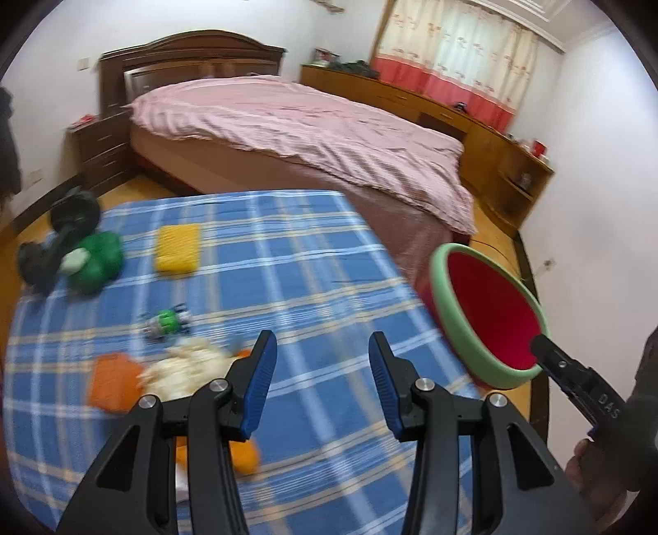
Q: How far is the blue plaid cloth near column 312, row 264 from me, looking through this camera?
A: 311 millimeters
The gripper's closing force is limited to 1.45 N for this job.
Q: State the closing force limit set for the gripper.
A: The closing force limit is 1.45 N.
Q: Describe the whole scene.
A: This is a bedroom with a bed under a pink cover, a long wooden cabinet and a curtained window. In front, assorted small items lie on a blue plaid cloth, with a green-rimmed tub that is red inside to the right. Black gripper jaws are in the foreground, and a second dark device is at the right edge.
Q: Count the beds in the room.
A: There is one bed.
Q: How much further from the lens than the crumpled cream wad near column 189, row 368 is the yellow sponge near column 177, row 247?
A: 128 millimeters
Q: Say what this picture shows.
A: A gripper's black jaws reach over a blue plaid cloth scattered with small colourful items, with a bed behind it.
